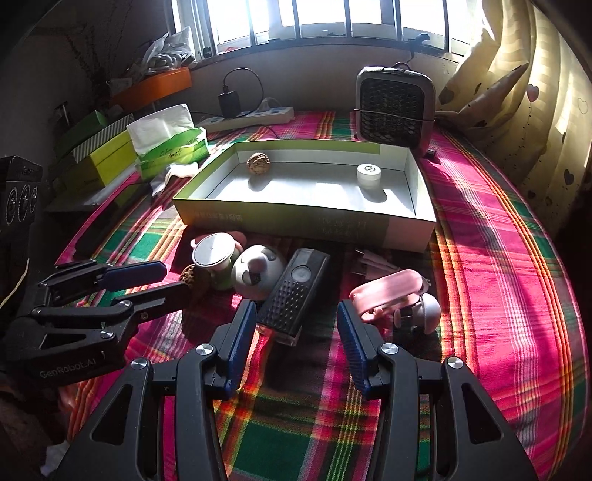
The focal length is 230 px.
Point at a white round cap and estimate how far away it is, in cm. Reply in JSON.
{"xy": [369, 174], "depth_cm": 22.7}
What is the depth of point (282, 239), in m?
0.199
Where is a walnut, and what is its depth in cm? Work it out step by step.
Location: (259, 164)
Edges: (248, 168), (269, 158)
Size in the image = sqrt((269 - 248)^2 + (168 - 158)^2) = 23 px
Physical size ≈ 2.9 cm
Distance from the camera = focal length * physical size / size in the image = 230 * 2.9 / 23 = 29.0 cm
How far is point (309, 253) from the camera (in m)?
0.158
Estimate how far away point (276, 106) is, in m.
0.506
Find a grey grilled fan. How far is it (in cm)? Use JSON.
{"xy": [395, 101], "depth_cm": 23.6}
